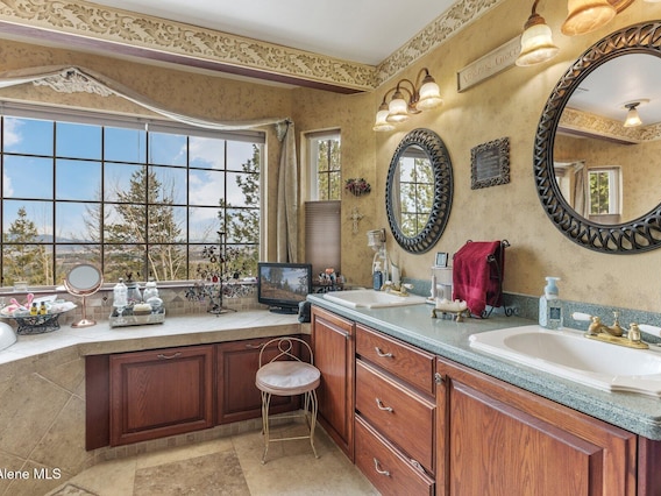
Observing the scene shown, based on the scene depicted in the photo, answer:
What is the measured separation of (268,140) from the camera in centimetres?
316

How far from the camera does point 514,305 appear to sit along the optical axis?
6.01 ft

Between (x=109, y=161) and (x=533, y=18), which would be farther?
(x=109, y=161)

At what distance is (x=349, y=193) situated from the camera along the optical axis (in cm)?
303

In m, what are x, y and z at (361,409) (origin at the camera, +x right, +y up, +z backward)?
(0.17, -0.88, -1.93)

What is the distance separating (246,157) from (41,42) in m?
1.63

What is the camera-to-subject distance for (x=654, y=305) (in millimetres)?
1338

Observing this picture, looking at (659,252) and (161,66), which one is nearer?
(659,252)

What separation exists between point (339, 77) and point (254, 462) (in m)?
2.81

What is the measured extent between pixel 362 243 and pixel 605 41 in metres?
1.93

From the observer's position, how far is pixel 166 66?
277cm

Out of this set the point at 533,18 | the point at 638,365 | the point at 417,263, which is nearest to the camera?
the point at 638,365

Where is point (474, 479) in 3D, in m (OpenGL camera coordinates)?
(0.50, -0.81, -1.25)

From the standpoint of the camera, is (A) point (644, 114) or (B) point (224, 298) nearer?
(A) point (644, 114)

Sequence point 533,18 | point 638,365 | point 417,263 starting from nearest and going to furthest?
point 638,365
point 533,18
point 417,263

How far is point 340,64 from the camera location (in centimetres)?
281

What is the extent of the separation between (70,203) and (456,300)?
2843mm

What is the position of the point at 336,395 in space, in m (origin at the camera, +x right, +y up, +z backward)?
(0.04, -0.91, -2.16)

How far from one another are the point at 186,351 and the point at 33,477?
943mm

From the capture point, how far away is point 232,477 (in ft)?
6.51

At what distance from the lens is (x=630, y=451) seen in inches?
33.0

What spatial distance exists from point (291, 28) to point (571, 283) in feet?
7.41

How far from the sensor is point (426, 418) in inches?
57.3
